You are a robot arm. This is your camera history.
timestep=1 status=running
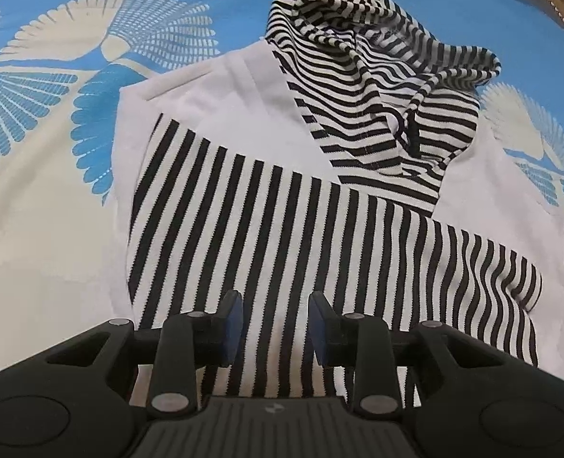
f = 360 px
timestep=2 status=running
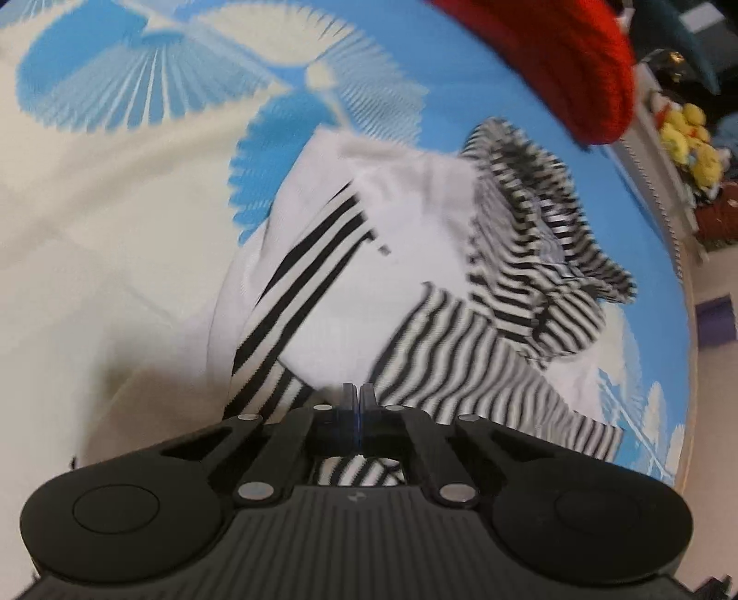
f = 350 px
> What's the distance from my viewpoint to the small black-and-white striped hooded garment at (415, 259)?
The estimated depth of the small black-and-white striped hooded garment at (415, 259) from the camera is 26.5 cm.
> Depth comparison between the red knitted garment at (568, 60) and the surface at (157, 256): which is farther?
Ranking the red knitted garment at (568, 60) and the surface at (157, 256) by depth, the farther comes out as the red knitted garment at (568, 60).
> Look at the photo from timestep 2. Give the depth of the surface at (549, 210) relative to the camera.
The picture puts the surface at (549, 210) at a depth of 38.0 cm.
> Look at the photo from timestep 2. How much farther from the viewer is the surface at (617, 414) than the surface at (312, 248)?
The additional distance from the camera to the surface at (617, 414), beyond the surface at (312, 248), is 20.5 cm.
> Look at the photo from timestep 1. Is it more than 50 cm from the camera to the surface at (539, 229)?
No.
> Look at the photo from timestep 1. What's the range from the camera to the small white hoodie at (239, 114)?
From where the picture was taken, the small white hoodie at (239, 114) is about 30.2 cm away.
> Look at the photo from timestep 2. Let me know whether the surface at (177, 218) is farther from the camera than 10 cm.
Yes.
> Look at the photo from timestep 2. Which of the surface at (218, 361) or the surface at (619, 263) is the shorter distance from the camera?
In the comparison between the surface at (218, 361) and the surface at (619, 263), the closer to the camera is the surface at (218, 361).
